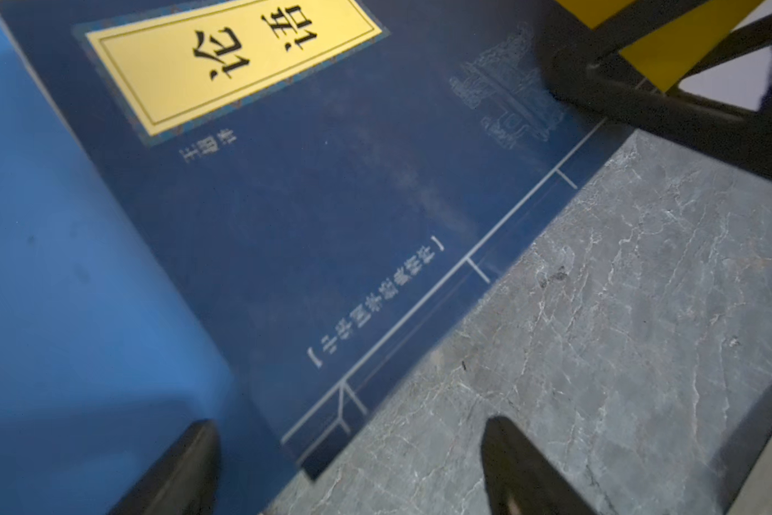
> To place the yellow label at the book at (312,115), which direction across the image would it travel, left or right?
Right.
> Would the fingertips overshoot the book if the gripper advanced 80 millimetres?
Yep.
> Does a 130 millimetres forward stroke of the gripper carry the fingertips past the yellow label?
Yep.
